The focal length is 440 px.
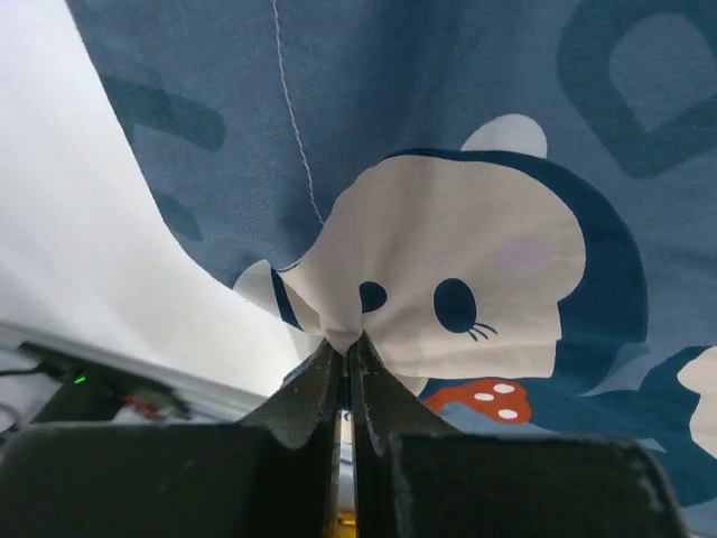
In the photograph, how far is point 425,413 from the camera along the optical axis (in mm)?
80

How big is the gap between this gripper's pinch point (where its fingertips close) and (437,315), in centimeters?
3.4

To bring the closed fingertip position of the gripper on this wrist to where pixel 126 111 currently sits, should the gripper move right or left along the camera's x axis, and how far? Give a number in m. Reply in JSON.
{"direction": "left", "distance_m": 0.070}

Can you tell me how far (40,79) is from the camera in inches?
5.69

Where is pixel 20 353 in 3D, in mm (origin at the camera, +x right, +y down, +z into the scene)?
(-367, 88, 472)

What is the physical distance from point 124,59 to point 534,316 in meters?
0.150

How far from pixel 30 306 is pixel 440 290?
1.132ft

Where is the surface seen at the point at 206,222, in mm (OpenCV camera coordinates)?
(-54, -18, 157)

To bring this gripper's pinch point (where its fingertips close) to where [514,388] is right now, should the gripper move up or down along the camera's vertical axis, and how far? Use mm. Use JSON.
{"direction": "down", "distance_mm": 28}

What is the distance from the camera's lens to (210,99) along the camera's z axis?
123mm

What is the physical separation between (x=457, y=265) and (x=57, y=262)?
0.787 feet

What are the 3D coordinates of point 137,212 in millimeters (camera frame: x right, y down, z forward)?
(-95, -26, 188)

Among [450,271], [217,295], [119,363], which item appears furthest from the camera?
[119,363]

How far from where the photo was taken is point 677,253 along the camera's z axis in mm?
117

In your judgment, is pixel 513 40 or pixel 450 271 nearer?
pixel 513 40

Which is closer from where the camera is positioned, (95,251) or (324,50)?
(324,50)

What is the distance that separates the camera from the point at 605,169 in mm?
108

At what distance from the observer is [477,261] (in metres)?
0.139

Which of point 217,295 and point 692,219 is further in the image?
point 217,295

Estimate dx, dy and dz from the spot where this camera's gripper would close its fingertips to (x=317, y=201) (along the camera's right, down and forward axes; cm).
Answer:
(-0.8, -4.1, -1.9)

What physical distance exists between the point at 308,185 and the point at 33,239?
20.4 cm

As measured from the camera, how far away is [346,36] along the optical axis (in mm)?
98

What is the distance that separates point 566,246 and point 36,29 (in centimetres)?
16.9

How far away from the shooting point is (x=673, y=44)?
8.4 centimetres

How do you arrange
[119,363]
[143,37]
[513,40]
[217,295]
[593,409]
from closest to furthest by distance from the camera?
[513,40]
[143,37]
[593,409]
[217,295]
[119,363]

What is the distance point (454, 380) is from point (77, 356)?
1.264ft

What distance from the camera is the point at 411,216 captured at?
0.134 meters
